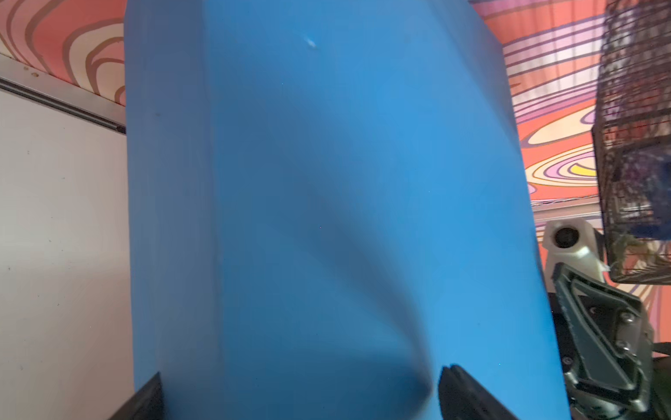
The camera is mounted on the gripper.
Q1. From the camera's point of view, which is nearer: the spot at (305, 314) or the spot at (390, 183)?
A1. The spot at (305, 314) is closer to the camera.

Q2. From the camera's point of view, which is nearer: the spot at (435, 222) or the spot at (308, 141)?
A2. The spot at (308, 141) is closer to the camera.

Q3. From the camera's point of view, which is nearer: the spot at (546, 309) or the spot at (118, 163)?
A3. The spot at (546, 309) is closer to the camera.

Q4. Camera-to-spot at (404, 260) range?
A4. 10.2 cm, roughly.

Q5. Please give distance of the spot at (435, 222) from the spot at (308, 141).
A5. I'd say 6.7 cm.

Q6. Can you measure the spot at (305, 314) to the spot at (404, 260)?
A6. About 4.3 cm, straight-line.

